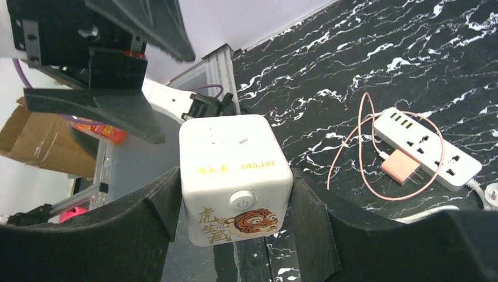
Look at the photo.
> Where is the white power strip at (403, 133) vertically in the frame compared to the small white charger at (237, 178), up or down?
up
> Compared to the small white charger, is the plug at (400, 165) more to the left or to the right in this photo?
right
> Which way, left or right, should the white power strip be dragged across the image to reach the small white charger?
left
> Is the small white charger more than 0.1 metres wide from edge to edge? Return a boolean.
false
